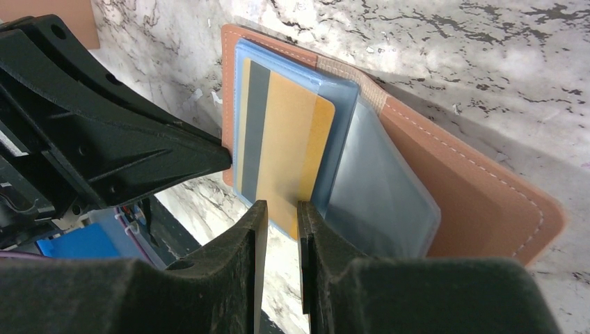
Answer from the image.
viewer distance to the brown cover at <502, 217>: 10 cm
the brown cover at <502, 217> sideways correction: 7 cm right
